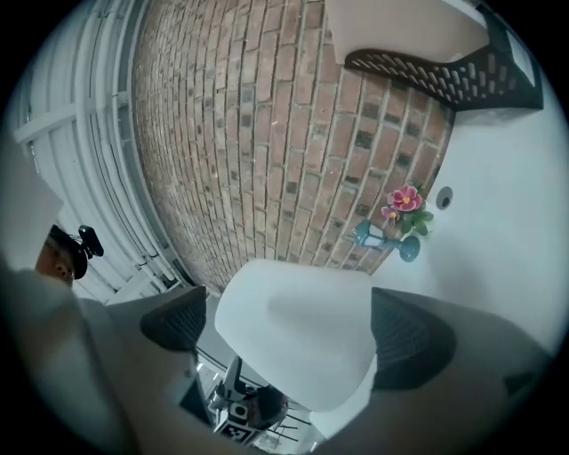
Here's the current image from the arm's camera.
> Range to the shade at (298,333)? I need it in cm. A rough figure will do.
~9 cm
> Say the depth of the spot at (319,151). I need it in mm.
~336 mm
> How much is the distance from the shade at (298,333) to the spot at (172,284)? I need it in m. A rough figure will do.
~2.24 m
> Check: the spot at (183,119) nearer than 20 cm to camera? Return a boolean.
False
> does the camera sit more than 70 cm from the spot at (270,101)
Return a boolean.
False
